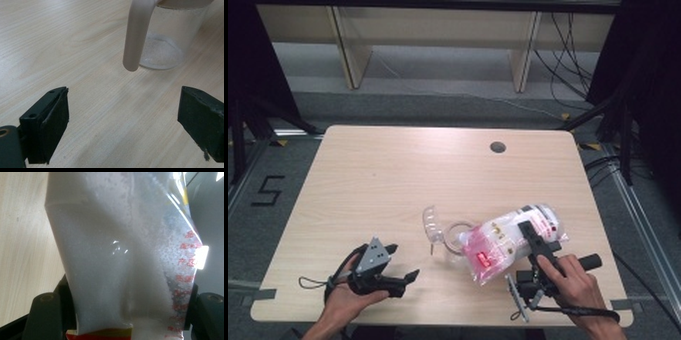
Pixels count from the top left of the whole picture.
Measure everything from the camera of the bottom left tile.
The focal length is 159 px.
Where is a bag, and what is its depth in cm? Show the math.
Pixel: (123, 262)
Edge pixels: (61, 259), (200, 259)
Apparent size = 200 − 61 = 139 px
Actual size ≈ 6.2 cm
Depth = focal length × actual size ÷ apparent size = 159 × 6.2 ÷ 139 = 7.1 cm
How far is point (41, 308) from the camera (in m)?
0.065
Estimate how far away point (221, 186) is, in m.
2.617
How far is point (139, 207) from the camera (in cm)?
6.6
